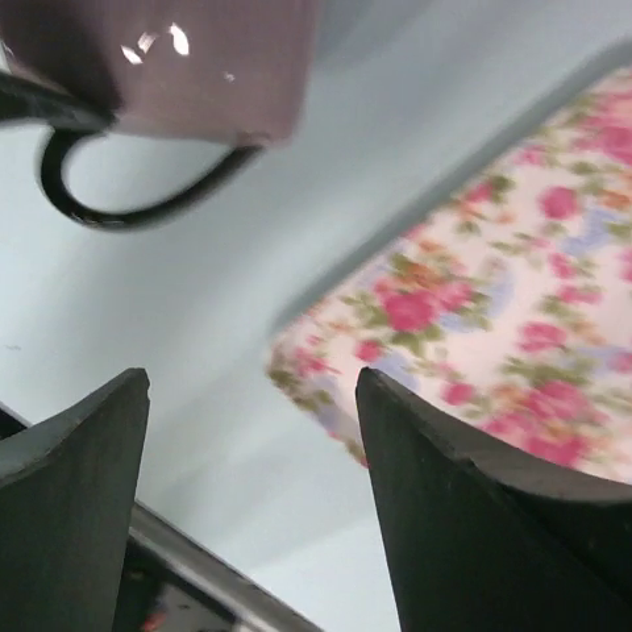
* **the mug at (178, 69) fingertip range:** 88mm
